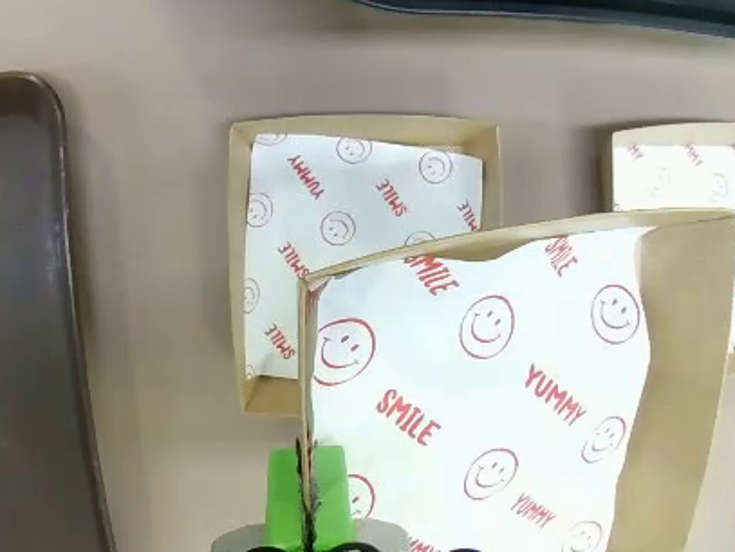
- Is the smiley-printed liner @ 506,383 set back farther from the camera than the spot at pixel 65,442? True or false?
= False.
- Estimate depth: the spot at pixel 35,74. In m, please. Roughly is fine. Just the number.
= 0.31
- For this image, is the camera closer to the spot at pixel 479,531 or not, when compared with the spot at pixel 235,320? True or false?
= True.
- How much distance separates the camera from the spot at pixel 327,473 (m)? Roughly is fine. Just the number.
= 0.13
